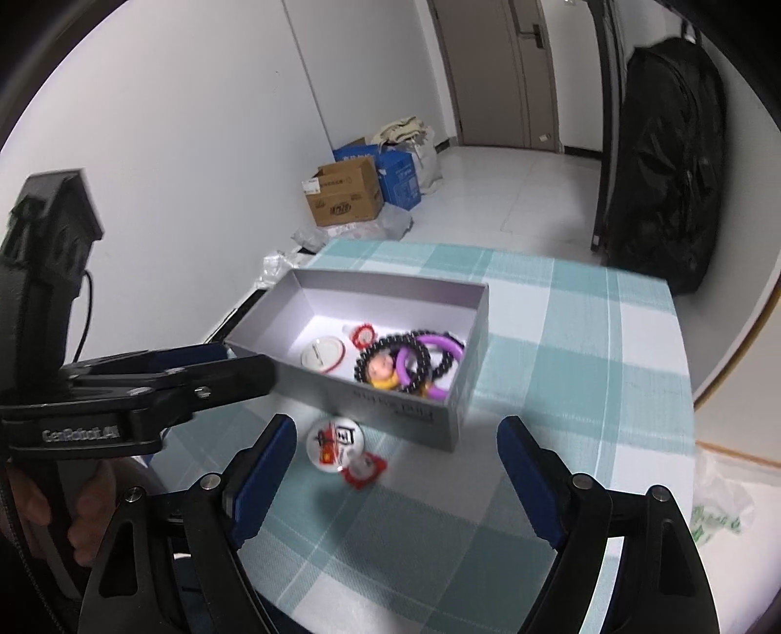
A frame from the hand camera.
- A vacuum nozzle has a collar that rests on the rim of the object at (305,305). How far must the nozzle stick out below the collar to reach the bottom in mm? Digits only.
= 59
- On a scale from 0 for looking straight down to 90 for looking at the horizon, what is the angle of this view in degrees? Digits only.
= 48
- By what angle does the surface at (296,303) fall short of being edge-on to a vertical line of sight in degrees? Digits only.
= 0
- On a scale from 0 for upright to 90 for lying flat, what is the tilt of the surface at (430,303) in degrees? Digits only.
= 5
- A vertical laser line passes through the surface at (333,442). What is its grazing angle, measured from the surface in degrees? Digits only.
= 84
